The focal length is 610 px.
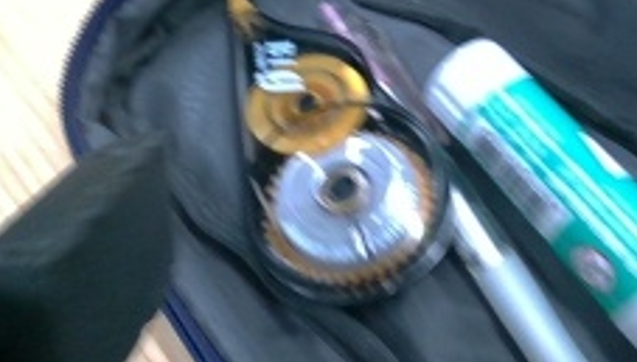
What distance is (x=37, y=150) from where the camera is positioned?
192 millimetres

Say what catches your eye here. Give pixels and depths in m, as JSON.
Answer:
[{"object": "correction tape dispenser", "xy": [338, 169], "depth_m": 0.143}, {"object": "white-and-green tube", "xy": [554, 197], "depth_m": 0.136}]

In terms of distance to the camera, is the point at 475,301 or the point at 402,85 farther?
the point at 402,85

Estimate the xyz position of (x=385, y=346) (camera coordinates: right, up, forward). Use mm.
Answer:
(15, -37, 140)

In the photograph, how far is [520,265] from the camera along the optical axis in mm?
143

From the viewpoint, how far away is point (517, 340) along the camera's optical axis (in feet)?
0.454

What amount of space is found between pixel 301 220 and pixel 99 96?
6.1cm

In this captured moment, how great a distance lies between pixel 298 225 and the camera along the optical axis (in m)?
0.142

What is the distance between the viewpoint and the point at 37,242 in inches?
2.60

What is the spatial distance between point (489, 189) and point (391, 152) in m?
0.031

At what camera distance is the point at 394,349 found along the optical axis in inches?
5.52

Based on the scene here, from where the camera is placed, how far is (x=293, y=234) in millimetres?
142

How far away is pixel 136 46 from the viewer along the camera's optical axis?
171 mm

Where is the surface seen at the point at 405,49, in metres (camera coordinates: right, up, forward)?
(0.026, 0.040, 0.181)

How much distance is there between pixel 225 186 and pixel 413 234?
2.00 inches

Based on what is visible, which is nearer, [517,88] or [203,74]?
[517,88]

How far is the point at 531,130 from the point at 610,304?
0.042 meters

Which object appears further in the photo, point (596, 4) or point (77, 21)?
point (77, 21)
